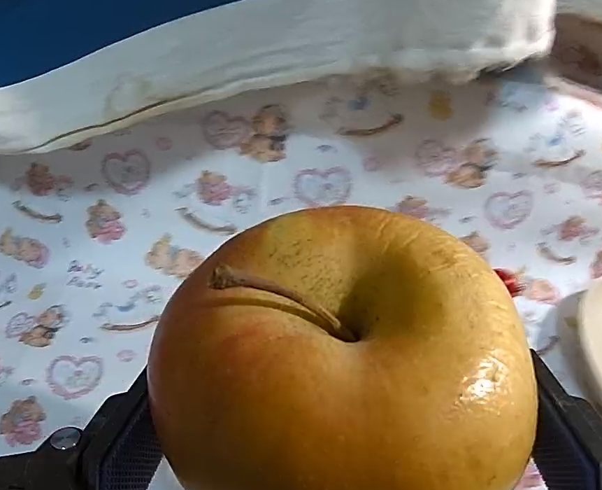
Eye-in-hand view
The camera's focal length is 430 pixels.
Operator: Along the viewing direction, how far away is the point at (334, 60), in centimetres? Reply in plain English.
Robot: The z-distance from the camera to the point at (334, 60) is 18.5 centimetres.
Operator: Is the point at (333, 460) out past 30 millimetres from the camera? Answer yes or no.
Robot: Yes
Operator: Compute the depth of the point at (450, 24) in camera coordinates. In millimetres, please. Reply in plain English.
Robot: The point at (450, 24) is at a depth of 134 millimetres.
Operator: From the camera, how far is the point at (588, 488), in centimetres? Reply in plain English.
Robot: The point at (588, 488) is at a depth of 5.7 centimetres.
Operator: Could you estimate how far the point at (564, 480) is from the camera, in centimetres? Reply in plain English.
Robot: The z-distance from the camera to the point at (564, 480) is 6.6 centimetres.
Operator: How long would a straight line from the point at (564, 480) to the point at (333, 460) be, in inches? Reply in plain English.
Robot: The actual distance between the point at (564, 480) and the point at (333, 460) is close to 2.0 inches.
